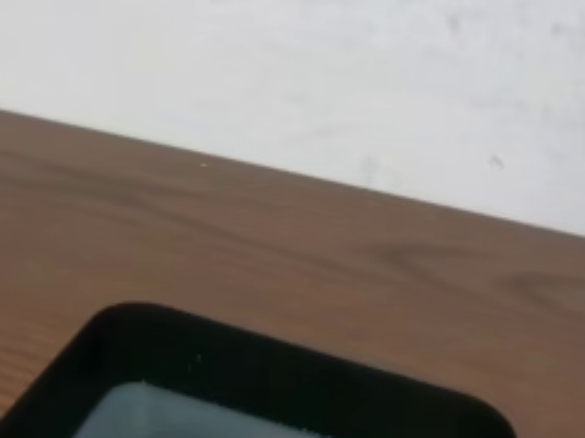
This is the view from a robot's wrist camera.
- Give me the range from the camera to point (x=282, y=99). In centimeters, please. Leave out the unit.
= 59.9
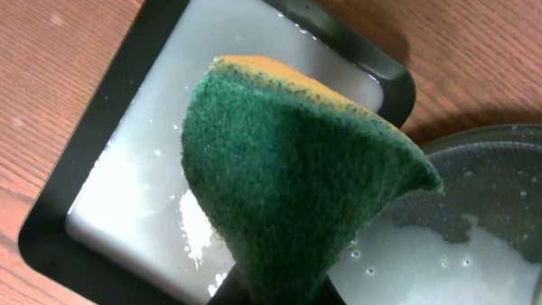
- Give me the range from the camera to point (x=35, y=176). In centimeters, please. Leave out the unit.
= 25.4
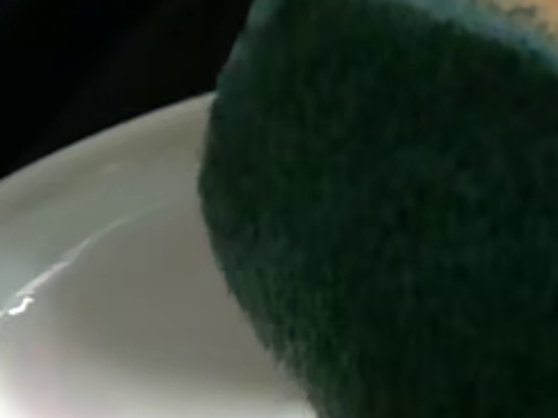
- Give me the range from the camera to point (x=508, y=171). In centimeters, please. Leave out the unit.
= 6.4
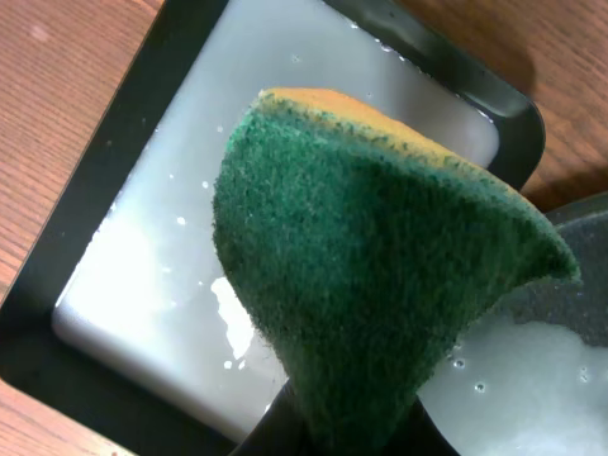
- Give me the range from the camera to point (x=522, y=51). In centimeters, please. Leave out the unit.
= 21.8
